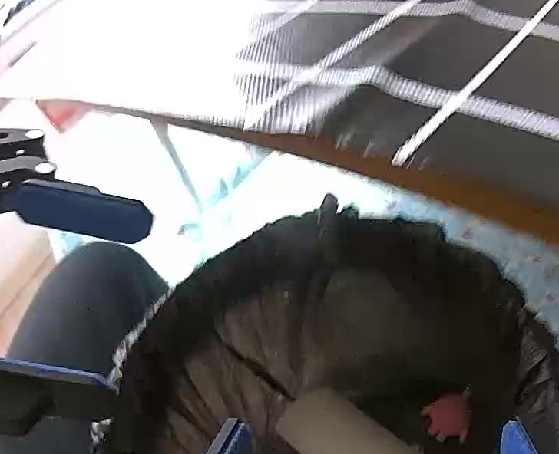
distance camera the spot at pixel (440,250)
Roughly 208 millimetres.

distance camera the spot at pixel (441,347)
Roughly 257 millimetres.

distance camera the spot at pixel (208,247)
Roughly 538 millimetres.

